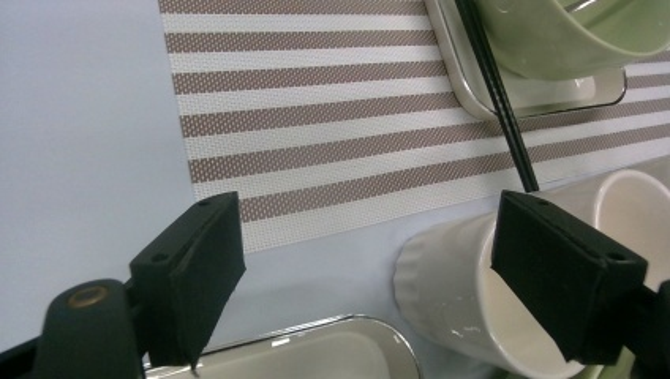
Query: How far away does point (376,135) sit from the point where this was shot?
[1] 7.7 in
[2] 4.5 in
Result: 1
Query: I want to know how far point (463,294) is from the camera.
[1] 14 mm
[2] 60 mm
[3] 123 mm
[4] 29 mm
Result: 3
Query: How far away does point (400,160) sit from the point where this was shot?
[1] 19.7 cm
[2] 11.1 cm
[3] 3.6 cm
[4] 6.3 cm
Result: 1
